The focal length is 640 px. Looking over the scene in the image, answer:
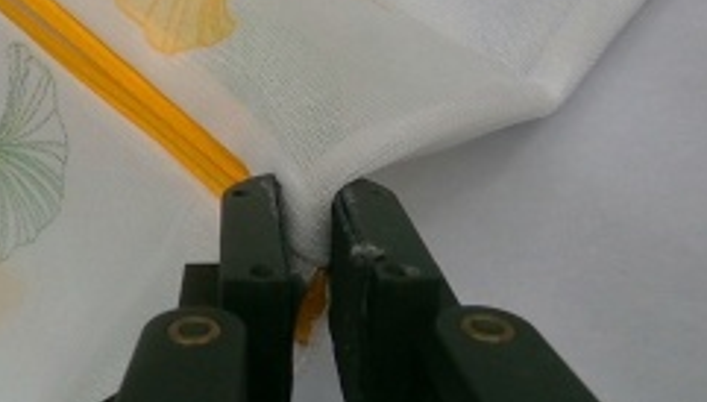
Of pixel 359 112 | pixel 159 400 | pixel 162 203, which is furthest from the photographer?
pixel 162 203

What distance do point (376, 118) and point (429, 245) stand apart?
32mm

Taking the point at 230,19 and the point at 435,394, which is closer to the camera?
the point at 435,394

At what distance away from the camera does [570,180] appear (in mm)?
138

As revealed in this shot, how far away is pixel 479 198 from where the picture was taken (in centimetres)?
14.0

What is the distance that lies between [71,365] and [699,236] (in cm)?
13.8

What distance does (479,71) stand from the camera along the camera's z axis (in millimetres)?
130

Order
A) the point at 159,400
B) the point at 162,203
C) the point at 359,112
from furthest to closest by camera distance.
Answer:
the point at 162,203
the point at 359,112
the point at 159,400

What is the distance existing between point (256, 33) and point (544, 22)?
0.063 meters

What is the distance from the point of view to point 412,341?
80 mm

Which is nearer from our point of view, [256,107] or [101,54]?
[256,107]

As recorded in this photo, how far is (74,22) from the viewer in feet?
0.522

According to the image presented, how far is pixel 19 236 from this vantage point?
0.511 ft

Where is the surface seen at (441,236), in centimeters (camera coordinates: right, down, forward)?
(1.8, 0.8, 14.0)

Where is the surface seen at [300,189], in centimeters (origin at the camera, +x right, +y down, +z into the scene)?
(-1.0, -0.2, 11.5)

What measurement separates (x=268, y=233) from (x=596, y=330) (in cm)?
7.5

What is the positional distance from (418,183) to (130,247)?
0.069 meters

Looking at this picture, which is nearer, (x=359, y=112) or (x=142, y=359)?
(x=142, y=359)

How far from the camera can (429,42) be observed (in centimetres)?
13.8

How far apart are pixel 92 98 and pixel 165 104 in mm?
27

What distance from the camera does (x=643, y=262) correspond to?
13.2 centimetres

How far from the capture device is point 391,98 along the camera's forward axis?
127 millimetres

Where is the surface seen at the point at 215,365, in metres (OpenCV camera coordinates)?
(-0.014, 0.017, 0.064)
